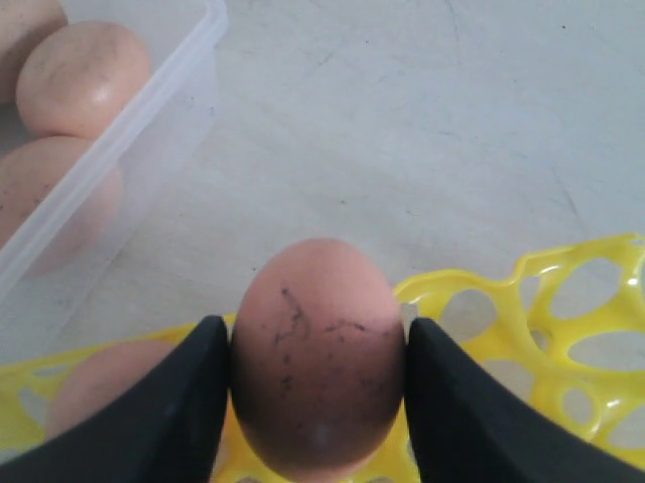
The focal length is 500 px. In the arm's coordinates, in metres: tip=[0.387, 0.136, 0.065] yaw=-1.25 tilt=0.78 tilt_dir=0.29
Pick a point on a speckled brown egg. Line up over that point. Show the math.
Speckled brown egg: at (317, 363)
Going straight down, the gripper lands at: (318, 351)
Offset right in the image ~ -0.002 m
Offset up in the image ~ -0.006 m
Image right, in the arm's axes = (cos(yaw), sin(yaw)) = (cos(-1.25), sin(-1.25)) = (0.315, -0.949)
Image up, in the arm's axes = (-sin(yaw), cos(yaw)) = (0.949, 0.315)
Move = offset right * image right + offset up * image up = -0.002 * (0.315, -0.949) + (-0.006) * (0.949, 0.315) = (-0.006, 0.000) m
Target = tip + move = (0.387, 0.136) + (-0.006, 0.000) = (0.381, 0.136) m
Distance to move = sqrt((-0.006)**2 + 0.000**2) = 0.006 m
Lined up to begin with (within 0.02 m)? 0.006 < 0.02, so yes
